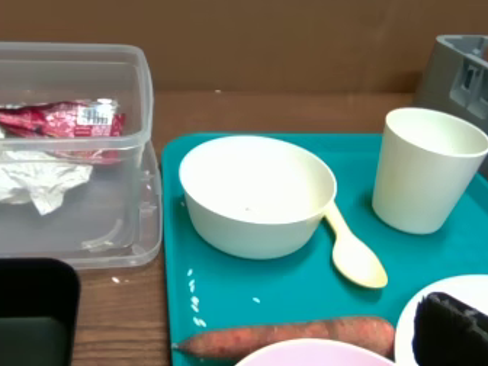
> If the white cup near column 437, row 161 tows the yellow spoon near column 356, row 260 behind it, which way is the pair heading in the image, right or left?
right
> From the camera's view, does putting your hand on the left side of the white cup near column 437, row 161 and pushing move the white cup near column 437, row 161 toward the yellow spoon near column 356, row 260?
no
